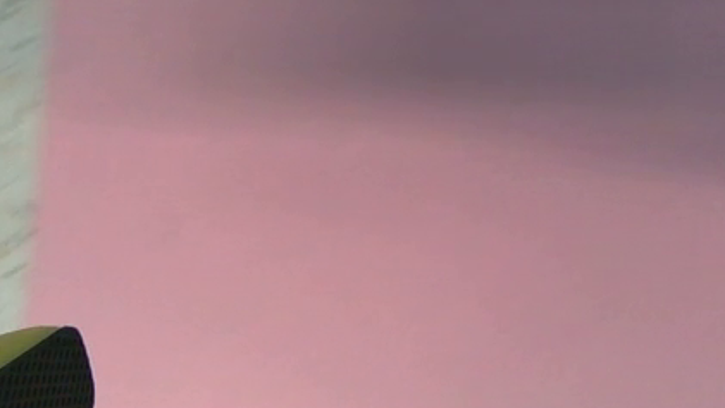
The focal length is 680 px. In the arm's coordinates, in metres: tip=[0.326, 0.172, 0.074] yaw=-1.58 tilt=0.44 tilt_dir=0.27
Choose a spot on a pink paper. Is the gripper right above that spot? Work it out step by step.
Pink paper: at (443, 147)
Going straight down, the gripper lands at: (447, 248)
Error right in the image ≈ -0.001 m
Error up in the image ≈ 0.023 m
Image right, in the arm's axes = (cos(yaw), sin(yaw)) = (cos(-1.58), sin(-1.58)) = (-0.009, -1.000)
Image up, in the arm's axes = (-sin(yaw), cos(yaw)) = (1.000, -0.009)
Move = error right × image right + error up × image up = -0.001 × (-0.009, -1.000) + 0.023 × (1.000, -0.009) = (0.023, 0.001) m
Goal = tip + move = (0.326, 0.172) + (0.023, 0.001) = (0.349, 0.173) m
Length of the move = √(0.023² + 0.001²) = 0.023 m
Lined up (within 0.02 m)? 0.023 ≥ 0.02, so no
